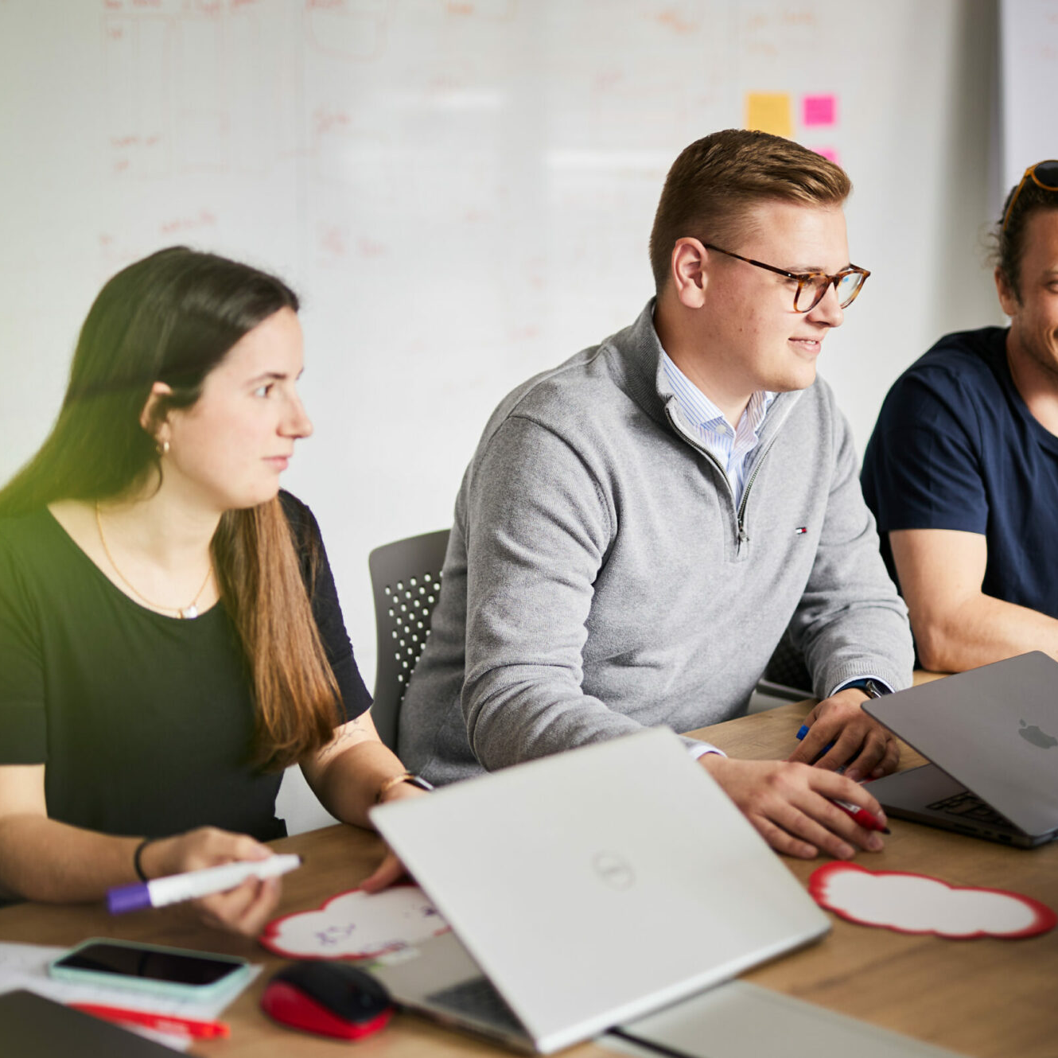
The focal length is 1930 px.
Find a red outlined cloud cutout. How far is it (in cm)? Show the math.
Pixel: (926, 904)
Opposite edges: (811, 886), (1056, 923)
Span in the image = √((1056 − 811)² + (923 − 886)²) = 248 px
Real span ≈ 18.2 cm
Depth = focal length × real span ÷ span in the image = 1930 × 18.2 ÷ 248 = 141.6 cm
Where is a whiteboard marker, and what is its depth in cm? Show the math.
Pixel: (194, 884)
Opposite edges: (106, 904), (301, 861)
Span in the image = √((301 − 106)² + (904 − 861)²) = 200 px
Real span ≈ 14.0 cm
Depth = focal length × real span ÷ span in the image = 1930 × 14.0 ÷ 200 = 135.1 cm
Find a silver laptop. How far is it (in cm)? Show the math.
Pixel: (587, 894)
Opposite edges: (377, 969), (783, 867)
Span in the image = √((783 − 377)² + (969 − 867)²) = 419 px
Real span ≈ 27.8 cm
Depth = focal length × real span ÷ span in the image = 1930 × 27.8 ÷ 419 = 128.1 cm
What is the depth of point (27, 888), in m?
1.466
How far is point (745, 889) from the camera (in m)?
1.341
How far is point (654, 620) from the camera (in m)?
2.058
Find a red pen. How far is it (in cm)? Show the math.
Pixel: (155, 1021)
Opposite edges: (69, 1004), (227, 1035)
Span in the image = √((227 − 69)² + (1035 − 1004)²) = 161 px
Real span ≈ 10.4 cm
Depth = focal length × real span ÷ span in the image = 1930 × 10.4 ÷ 161 = 124.7 cm
